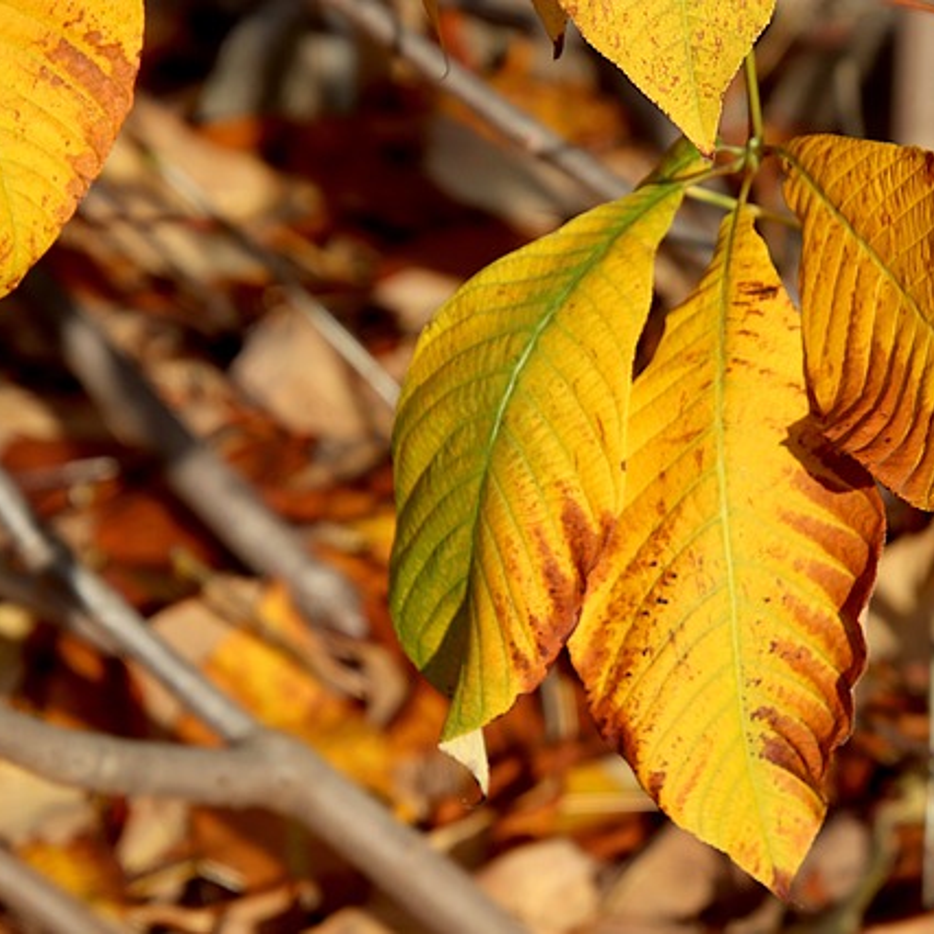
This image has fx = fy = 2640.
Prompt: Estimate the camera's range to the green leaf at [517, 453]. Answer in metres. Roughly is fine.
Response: roughly 0.50 metres

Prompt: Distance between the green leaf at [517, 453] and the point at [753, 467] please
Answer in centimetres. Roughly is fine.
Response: roughly 5 centimetres

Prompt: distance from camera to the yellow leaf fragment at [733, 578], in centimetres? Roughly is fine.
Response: roughly 51 centimetres

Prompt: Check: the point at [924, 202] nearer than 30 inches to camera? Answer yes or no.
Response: yes

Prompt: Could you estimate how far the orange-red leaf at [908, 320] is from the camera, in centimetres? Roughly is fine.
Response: roughly 48 centimetres

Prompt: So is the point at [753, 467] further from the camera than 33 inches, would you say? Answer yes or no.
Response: no

